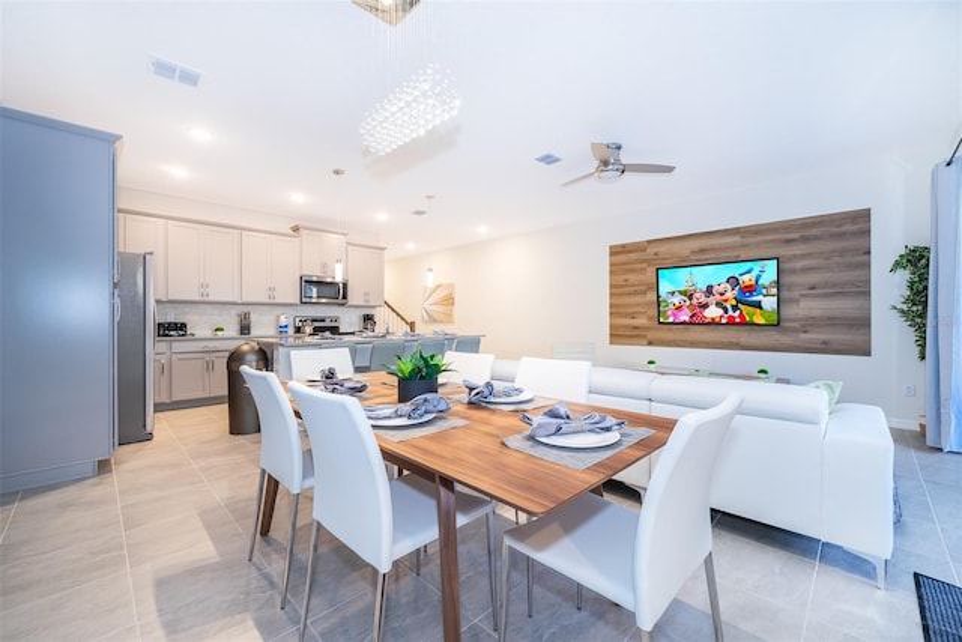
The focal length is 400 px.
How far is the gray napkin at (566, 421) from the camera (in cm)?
138.2
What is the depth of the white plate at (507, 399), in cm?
187.8
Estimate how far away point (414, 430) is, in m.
1.45
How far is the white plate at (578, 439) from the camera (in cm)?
127.6
